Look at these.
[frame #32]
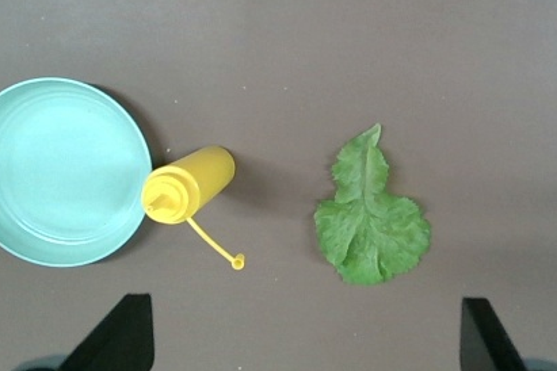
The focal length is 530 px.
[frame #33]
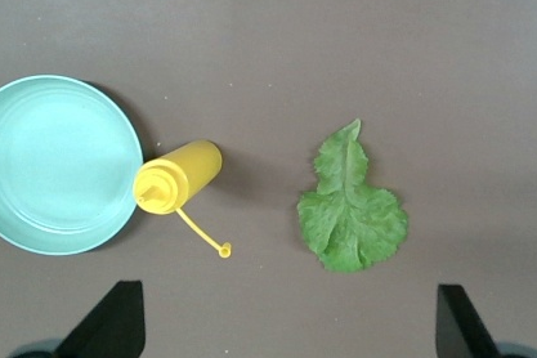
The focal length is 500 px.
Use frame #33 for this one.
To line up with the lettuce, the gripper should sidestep right.
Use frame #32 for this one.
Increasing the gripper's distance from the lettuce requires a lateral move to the left.
